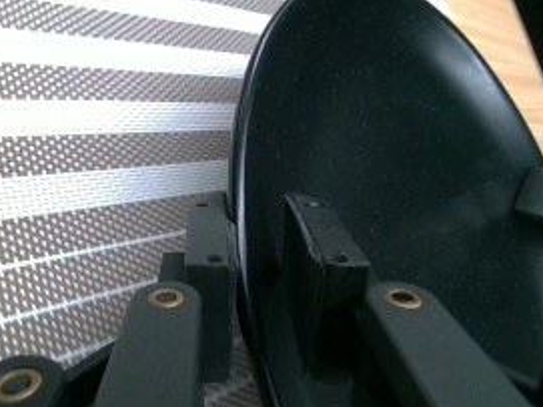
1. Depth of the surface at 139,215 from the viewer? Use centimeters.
It's 13 centimeters away.
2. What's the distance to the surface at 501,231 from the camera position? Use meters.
0.22 meters, roughly.
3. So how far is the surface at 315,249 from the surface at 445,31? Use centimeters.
Best guess: 17 centimeters.
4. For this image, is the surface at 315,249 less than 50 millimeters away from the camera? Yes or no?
No
